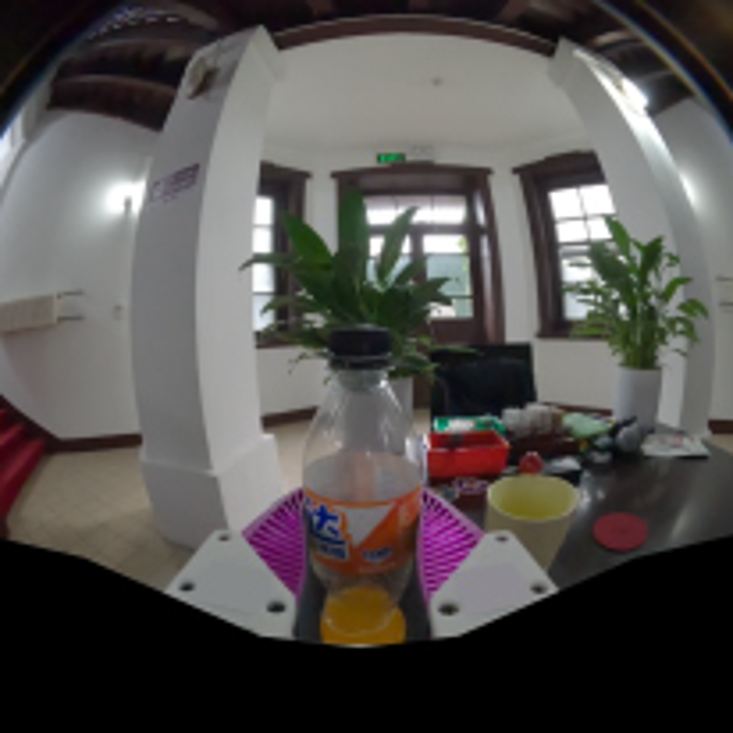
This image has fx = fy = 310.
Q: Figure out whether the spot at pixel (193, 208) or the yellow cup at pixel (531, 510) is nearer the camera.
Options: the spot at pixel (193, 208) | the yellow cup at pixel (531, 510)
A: the yellow cup at pixel (531, 510)
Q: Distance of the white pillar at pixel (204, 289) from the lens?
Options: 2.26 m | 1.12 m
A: 1.12 m
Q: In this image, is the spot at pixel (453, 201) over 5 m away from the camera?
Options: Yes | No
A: No
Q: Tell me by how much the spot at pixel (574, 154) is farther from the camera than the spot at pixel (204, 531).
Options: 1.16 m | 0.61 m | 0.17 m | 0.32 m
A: 1.16 m
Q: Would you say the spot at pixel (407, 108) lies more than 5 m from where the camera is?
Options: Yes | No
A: No
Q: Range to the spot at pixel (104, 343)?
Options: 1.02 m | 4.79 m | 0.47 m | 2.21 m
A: 2.21 m
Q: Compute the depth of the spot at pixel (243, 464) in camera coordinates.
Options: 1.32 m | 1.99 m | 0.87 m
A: 1.32 m
